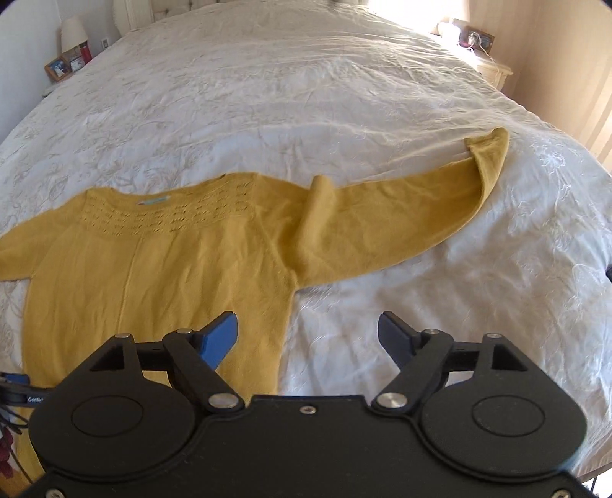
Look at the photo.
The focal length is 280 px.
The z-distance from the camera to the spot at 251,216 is 35.8 cm.
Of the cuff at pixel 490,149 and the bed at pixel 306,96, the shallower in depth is the cuff.
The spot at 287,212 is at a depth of 36.2 cm.
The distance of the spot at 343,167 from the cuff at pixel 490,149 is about 22.9 cm.
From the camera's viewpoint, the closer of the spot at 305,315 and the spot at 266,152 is the spot at 305,315.
